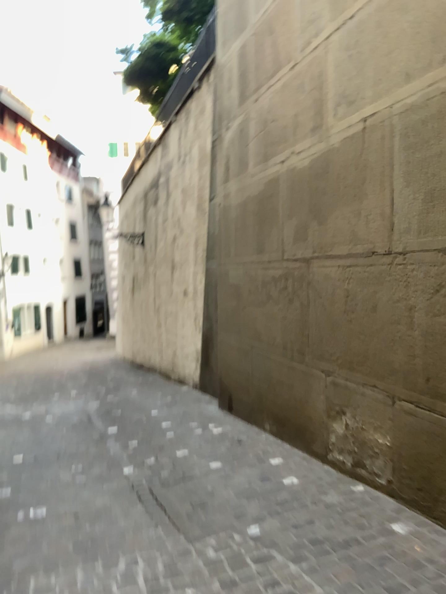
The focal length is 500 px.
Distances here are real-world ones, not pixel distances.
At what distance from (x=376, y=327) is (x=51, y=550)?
229cm

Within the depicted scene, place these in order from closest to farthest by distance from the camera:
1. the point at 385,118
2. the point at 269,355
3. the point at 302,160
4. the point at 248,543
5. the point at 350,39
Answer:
the point at 248,543, the point at 385,118, the point at 350,39, the point at 302,160, the point at 269,355

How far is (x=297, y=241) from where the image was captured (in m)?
4.05

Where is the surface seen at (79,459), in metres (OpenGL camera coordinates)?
(-1.28, -1.52, -4.47)

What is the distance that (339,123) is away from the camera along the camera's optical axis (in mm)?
3391

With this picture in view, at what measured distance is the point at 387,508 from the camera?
2877 millimetres

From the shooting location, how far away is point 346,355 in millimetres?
3473

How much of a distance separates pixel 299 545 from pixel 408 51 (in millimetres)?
2720

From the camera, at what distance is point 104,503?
3.39 metres

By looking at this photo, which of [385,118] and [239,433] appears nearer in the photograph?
[385,118]

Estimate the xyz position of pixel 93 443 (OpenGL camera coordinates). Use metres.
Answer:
(-1.29, -1.53, -4.97)

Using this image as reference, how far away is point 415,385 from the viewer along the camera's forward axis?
2.83 meters

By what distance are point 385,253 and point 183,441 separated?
2.79 m

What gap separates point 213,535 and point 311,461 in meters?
1.32

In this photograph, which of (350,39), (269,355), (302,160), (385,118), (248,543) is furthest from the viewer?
(269,355)

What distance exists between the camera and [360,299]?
10.8 ft

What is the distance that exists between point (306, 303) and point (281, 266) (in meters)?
0.53

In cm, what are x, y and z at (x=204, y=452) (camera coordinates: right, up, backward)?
(-15, -142, -434)

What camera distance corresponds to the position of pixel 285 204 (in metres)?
4.21

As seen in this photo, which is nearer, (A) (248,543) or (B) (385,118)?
(A) (248,543)

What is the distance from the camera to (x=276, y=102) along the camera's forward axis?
4.33 meters

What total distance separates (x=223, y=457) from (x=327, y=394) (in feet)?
3.53

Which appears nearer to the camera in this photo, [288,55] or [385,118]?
[385,118]
